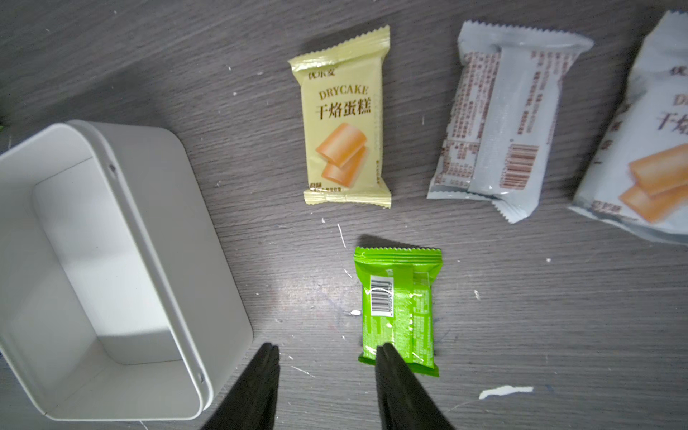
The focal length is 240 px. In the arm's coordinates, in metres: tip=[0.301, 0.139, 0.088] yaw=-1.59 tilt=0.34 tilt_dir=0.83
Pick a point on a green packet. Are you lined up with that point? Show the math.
Green packet: at (397, 273)
Where the gripper would land: (363, 273)
Offset right in the picture ~ 0.023 m
Offset up in the picture ~ 0.001 m
Picture right, in the arm's axes = (cos(yaw), sin(yaw)) = (cos(-1.59), sin(-1.59)) = (-0.019, -1.000)
Picture up, in the arm's axes = (-sin(yaw), cos(yaw)) = (1.000, -0.019)
Move = offset right * picture right + offset up * picture up = 0.023 * (-0.019, -1.000) + 0.001 * (1.000, -0.019) = (0.001, -0.023) m
Goal = tip + move = (0.301, 0.139) + (0.001, -0.023) = (0.302, 0.116) m
Distance to move = sqrt(0.001**2 + (-0.023)**2) = 0.023 m
Lined up (within 0.02 m)? 0.023 >= 0.02, so no
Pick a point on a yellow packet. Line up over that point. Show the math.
Yellow packet: at (338, 73)
Where the gripper would land: (363, 273)
Offset right in the picture ~ -0.016 m
Offset up in the picture ~ 0.110 m
Picture right, in the arm's axes = (cos(yaw), sin(yaw)) = (cos(-1.59), sin(-1.59)) = (-0.019, -1.000)
Picture up, in the arm's axes = (-sin(yaw), cos(yaw)) = (1.000, -0.019)
Move = offset right * picture right + offset up * picture up = -0.016 * (-0.019, -1.000) + 0.110 * (1.000, -0.019) = (0.110, 0.014) m
Goal = tip + move = (0.301, 0.139) + (0.110, 0.014) = (0.411, 0.153) m
Distance to move = sqrt(0.110**2 + 0.014**2) = 0.111 m
Lined up before moving (within 0.02 m)? 0.111 >= 0.02, so no
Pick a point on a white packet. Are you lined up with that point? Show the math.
White packet: at (517, 61)
Where the gripper would land: (363, 273)
Offset right in the picture ~ 0.069 m
Offset up in the picture ~ 0.110 m
Picture right, in the arm's axes = (cos(yaw), sin(yaw)) = (cos(-1.59), sin(-1.59)) = (-0.019, -1.000)
Picture up, in the arm's axes = (-sin(yaw), cos(yaw)) = (1.000, -0.019)
Move = offset right * picture right + offset up * picture up = 0.069 * (-0.019, -1.000) + 0.110 * (1.000, -0.019) = (0.109, -0.071) m
Goal = tip + move = (0.301, 0.139) + (0.109, -0.071) = (0.410, 0.068) m
Distance to move = sqrt(0.109**2 + (-0.071)**2) = 0.130 m
Lined up (within 0.02 m)? 0.130 >= 0.02, so no
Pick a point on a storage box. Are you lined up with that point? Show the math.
Storage box: at (127, 335)
Where the gripper would land: (363, 273)
Offset right in the picture ~ -0.223 m
Offset up in the picture ~ -0.089 m
Picture right, in the arm's axes = (cos(yaw), sin(yaw)) = (cos(-1.59), sin(-1.59)) = (-0.019, -1.000)
Picture up, in the arm's axes = (-sin(yaw), cos(yaw)) = (1.000, -0.019)
Move = offset right * picture right + offset up * picture up = -0.223 * (-0.019, -1.000) + (-0.089) * (1.000, -0.019) = (-0.085, 0.225) m
Goal = tip + move = (0.301, 0.139) + (-0.085, 0.225) = (0.216, 0.364) m
Distance to move = sqrt((-0.085)**2 + 0.225**2) = 0.241 m
Lined up (within 0.02 m)? 0.241 >= 0.02, so no
